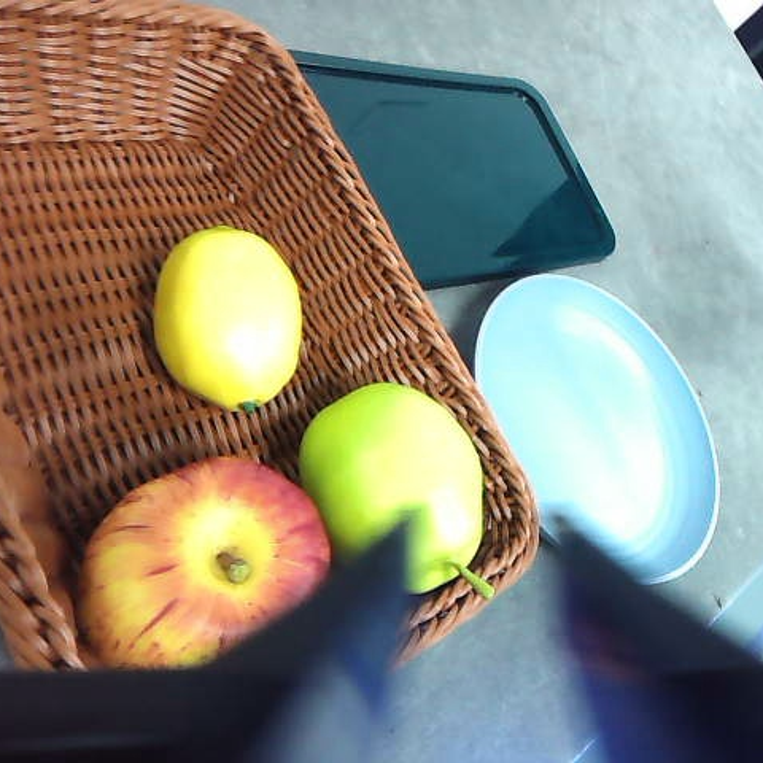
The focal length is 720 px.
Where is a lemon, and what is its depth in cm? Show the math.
Position in the image: (229, 315)
Edge pixels: (228, 228), (228, 409)
Size in pixels = 409 - 228 = 181 px
Actual size ≈ 7.3 cm
Depth = focal length · actual size / size in pixels = 720 · 7.3 / 181 = 29.0 cm
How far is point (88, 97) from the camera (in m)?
0.321
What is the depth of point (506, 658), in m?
0.101
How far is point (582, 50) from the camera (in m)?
0.691
